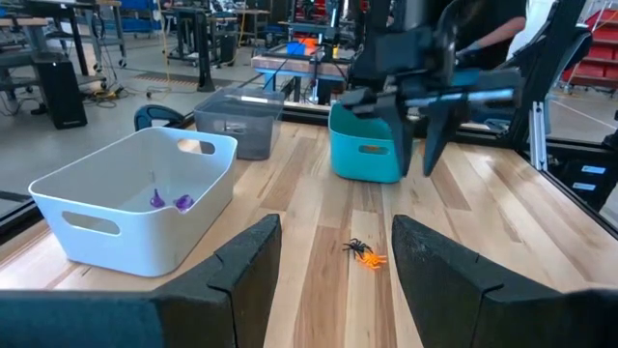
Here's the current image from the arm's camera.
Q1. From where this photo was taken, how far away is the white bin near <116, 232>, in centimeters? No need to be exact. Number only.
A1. 29

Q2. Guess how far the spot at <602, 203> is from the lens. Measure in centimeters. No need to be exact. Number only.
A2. 72

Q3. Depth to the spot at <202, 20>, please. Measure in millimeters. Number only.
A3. 4135

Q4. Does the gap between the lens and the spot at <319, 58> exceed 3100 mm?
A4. nope

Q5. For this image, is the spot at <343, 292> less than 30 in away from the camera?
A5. yep

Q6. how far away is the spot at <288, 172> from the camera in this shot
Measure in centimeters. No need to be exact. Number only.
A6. 53

